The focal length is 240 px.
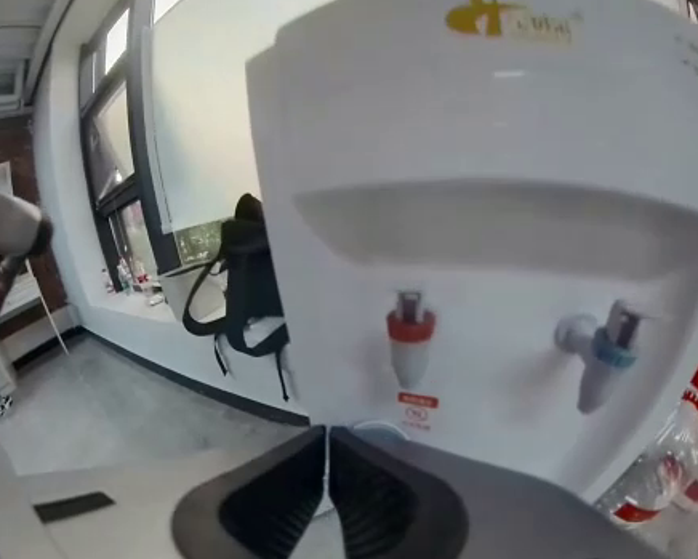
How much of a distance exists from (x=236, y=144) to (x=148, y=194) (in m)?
0.628

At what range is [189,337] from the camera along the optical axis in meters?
0.817

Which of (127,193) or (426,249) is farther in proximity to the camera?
(127,193)

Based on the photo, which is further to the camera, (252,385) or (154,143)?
(154,143)

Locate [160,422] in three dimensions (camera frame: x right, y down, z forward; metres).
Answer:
(-0.839, 0.620, 0.785)

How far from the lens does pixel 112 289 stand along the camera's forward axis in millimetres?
1445

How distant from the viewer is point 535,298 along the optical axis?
120mm

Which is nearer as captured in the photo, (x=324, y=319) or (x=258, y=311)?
(x=324, y=319)

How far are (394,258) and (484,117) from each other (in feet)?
0.265

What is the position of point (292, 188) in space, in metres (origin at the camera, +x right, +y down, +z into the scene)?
(-0.031, -0.051, 0.130)

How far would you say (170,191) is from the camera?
1088mm

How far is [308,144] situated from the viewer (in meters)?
0.115

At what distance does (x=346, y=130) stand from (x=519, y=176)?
7.8 cm

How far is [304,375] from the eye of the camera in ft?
0.650

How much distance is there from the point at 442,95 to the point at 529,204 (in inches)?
2.34

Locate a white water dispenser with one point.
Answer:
(503, 215)

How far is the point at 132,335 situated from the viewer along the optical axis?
1070mm

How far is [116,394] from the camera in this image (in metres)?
0.917

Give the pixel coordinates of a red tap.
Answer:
(412, 338)

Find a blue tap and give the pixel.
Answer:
[599,351]
